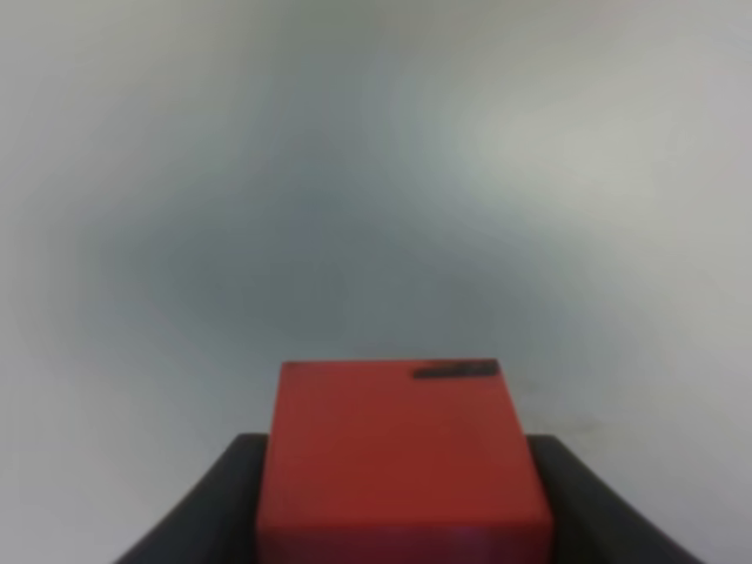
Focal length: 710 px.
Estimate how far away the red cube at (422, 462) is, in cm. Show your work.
True size ≈ 4.0 cm
Edges: (266, 462), (531, 462)
Size in pixels = 531 − 266 = 265 px
Distance from the camera = focal length × true size / size in pixels = 710 × 4.0 / 265 = 10.7 cm
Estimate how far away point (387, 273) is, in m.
0.210
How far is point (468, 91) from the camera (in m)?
0.194
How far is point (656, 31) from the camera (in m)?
0.188
